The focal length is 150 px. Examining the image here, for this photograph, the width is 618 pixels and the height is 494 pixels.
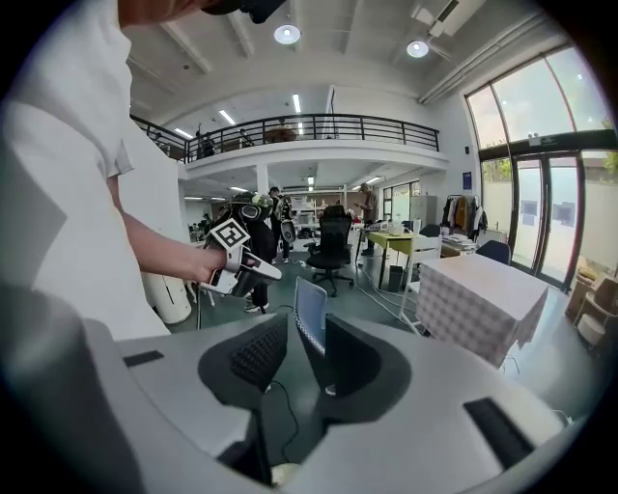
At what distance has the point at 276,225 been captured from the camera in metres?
2.780

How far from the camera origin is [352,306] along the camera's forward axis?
62.78 inches

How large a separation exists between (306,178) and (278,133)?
1.941 metres

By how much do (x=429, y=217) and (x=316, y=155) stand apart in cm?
386.3

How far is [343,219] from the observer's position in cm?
205.3

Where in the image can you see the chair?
[309,313]

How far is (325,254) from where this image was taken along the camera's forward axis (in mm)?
2130

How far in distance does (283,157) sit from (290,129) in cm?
107.8

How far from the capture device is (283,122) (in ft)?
11.224

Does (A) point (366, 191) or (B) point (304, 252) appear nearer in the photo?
(A) point (366, 191)

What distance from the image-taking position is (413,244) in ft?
3.623

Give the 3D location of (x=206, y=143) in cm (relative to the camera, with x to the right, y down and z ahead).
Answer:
(-321.4, -318.1, 351.2)

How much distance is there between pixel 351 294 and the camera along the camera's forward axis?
5.992 ft

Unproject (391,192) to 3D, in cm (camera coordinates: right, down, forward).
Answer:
(364.5, -225.1, 569.6)

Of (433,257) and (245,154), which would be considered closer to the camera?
(433,257)

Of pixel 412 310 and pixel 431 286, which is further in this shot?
pixel 412 310

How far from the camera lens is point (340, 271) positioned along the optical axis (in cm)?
255.3

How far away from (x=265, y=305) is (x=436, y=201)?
5.411 meters
